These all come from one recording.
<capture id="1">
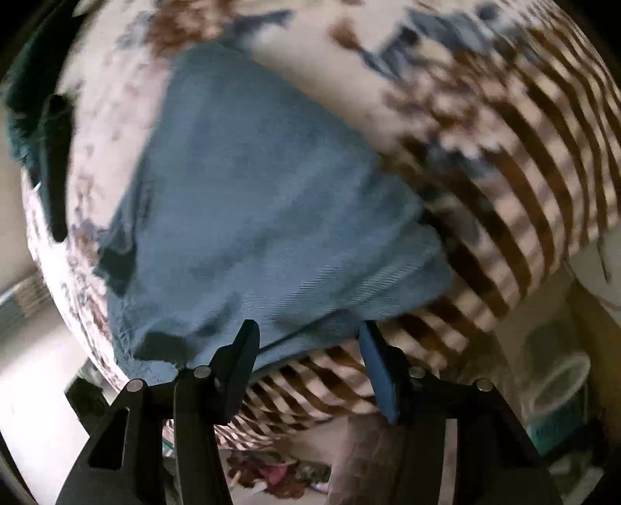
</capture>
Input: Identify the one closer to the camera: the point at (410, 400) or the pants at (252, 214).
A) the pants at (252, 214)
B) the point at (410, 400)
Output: B
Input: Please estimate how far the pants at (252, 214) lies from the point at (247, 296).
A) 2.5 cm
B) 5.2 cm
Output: B
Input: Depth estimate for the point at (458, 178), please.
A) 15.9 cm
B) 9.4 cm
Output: B
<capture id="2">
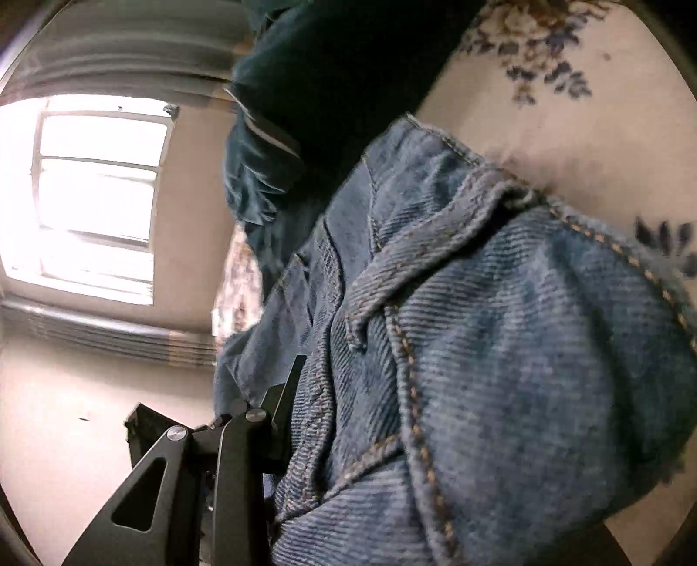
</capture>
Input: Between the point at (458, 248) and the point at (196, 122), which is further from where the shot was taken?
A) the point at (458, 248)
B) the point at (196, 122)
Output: B
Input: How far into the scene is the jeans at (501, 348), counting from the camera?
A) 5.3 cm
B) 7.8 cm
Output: A
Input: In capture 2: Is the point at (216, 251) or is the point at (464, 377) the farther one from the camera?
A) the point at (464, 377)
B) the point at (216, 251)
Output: B
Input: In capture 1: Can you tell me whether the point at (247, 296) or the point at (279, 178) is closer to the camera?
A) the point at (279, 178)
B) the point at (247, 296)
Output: A
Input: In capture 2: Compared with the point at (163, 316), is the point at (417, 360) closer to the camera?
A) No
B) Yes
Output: B
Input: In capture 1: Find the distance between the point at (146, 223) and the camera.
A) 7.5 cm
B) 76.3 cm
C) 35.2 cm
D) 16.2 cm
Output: D
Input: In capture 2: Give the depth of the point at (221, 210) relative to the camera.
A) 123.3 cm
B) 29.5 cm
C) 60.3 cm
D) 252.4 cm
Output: A
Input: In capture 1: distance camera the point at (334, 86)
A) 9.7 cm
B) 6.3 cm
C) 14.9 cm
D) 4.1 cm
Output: A
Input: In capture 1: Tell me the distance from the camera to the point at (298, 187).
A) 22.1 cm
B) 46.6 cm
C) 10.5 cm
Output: C
